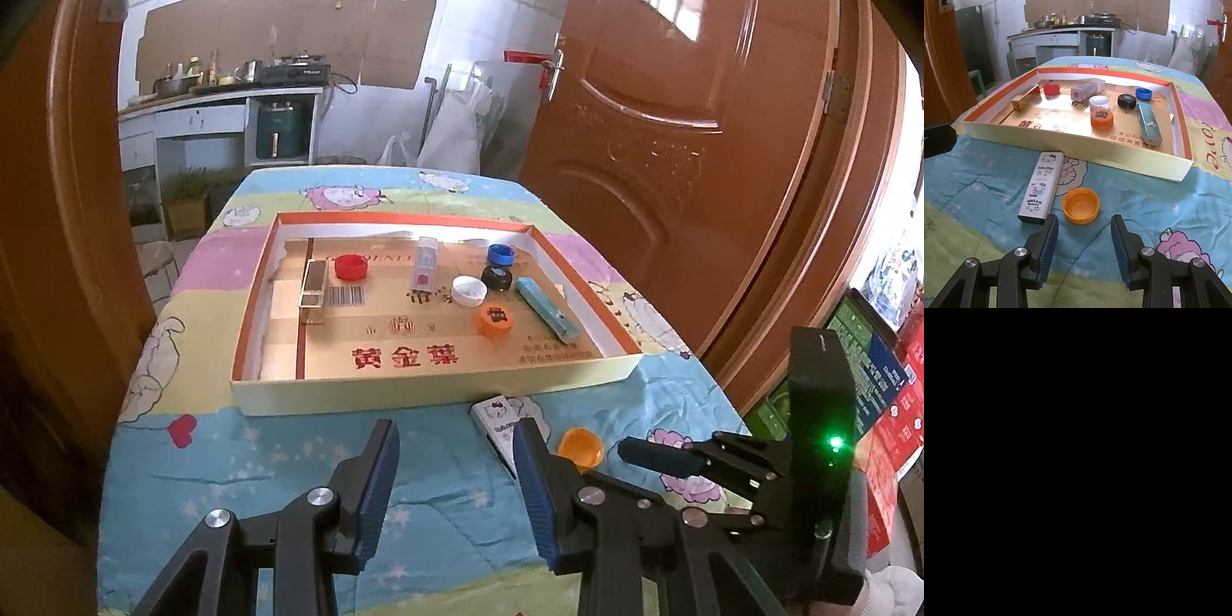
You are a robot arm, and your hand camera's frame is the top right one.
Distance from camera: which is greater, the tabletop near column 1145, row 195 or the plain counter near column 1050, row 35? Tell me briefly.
The plain counter.
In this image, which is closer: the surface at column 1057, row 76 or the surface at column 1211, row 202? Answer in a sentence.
That would be the surface at column 1211, row 202.
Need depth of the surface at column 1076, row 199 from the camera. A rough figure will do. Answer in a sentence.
It's 143 mm away.
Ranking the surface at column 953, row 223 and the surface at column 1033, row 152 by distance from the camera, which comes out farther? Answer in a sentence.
I think the surface at column 1033, row 152.
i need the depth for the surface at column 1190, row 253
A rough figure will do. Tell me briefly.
Roughly 101 mm from the viewpoint.
